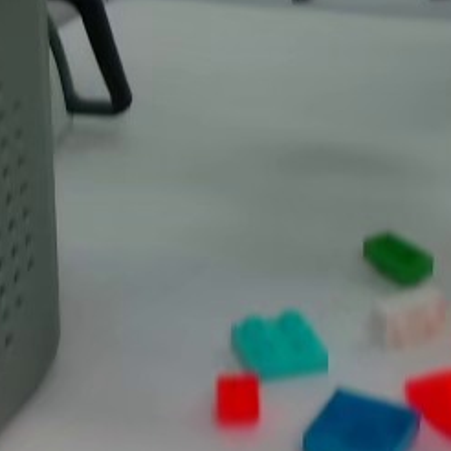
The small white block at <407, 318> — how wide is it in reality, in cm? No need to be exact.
About 2 centimeters

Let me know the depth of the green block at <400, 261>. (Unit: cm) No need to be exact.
About 50 centimeters

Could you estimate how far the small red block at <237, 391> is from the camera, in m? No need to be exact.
About 0.41 meters

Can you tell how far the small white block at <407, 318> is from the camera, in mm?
About 453 millimeters

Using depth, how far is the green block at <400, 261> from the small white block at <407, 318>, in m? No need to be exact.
About 0.05 meters

